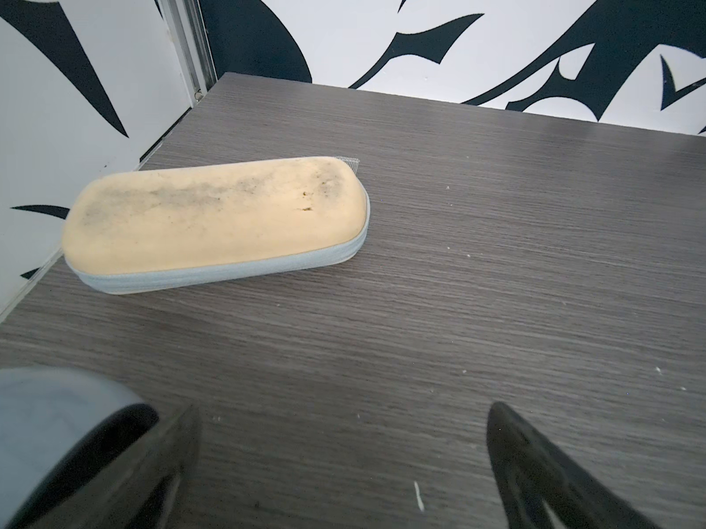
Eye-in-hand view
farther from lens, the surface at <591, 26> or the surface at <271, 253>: surface at <591, 26>
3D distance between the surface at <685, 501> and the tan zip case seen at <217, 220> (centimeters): 26.1
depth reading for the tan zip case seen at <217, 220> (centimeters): 16.5
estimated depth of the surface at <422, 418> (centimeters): 15.5
